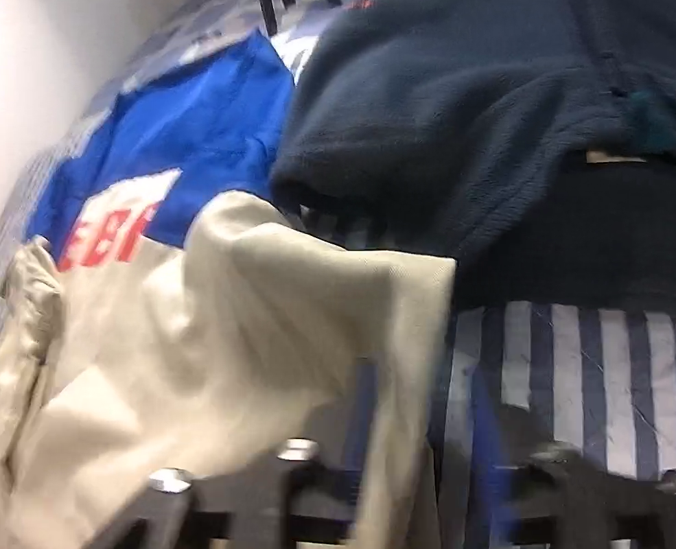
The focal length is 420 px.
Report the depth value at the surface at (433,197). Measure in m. 0.172 metres
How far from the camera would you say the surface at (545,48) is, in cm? 16.5 centimetres
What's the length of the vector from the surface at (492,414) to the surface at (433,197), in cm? 10.6 centimetres
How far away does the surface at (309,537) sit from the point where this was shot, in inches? 2.7 inches
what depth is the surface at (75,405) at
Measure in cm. 20.7 centimetres
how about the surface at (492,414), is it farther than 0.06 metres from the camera yes
